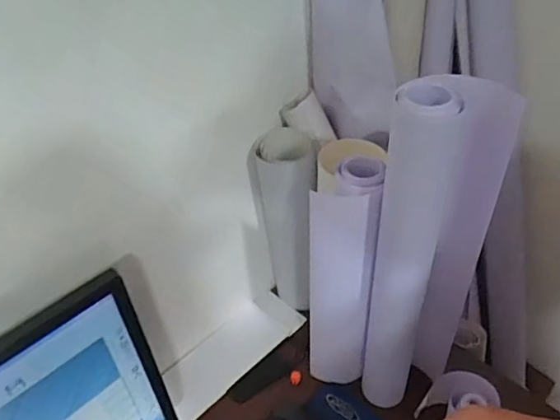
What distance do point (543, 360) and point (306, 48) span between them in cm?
87.5

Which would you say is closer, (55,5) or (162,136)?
(55,5)

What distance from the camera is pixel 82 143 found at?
2.103ft

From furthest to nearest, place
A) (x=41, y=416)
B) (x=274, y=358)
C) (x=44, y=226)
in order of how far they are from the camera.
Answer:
(x=274, y=358)
(x=44, y=226)
(x=41, y=416)

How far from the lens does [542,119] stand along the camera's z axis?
2.831ft

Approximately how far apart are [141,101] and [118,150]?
2.66 inches

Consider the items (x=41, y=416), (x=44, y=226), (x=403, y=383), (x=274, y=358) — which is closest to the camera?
(x=41, y=416)

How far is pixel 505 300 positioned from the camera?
110.7 centimetres

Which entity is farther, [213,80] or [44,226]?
[213,80]

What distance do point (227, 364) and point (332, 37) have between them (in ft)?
1.80

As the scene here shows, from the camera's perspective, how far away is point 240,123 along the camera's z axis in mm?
675

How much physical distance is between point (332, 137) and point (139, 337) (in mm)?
365

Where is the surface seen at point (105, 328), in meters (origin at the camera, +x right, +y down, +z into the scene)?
(-0.169, 0.115, 0.506)

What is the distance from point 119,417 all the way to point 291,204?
1.127 ft

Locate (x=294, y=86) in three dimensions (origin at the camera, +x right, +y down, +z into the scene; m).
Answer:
(0.019, -0.163, 0.683)

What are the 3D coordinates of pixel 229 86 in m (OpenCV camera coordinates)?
(-0.064, -0.157, 0.654)

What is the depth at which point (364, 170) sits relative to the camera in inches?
21.71

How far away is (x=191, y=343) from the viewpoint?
81.5cm

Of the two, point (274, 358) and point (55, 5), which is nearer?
point (55, 5)

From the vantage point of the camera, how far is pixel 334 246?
0.60 meters

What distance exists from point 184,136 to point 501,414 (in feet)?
1.55

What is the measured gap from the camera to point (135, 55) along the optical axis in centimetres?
61.9

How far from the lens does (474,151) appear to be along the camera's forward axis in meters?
0.51
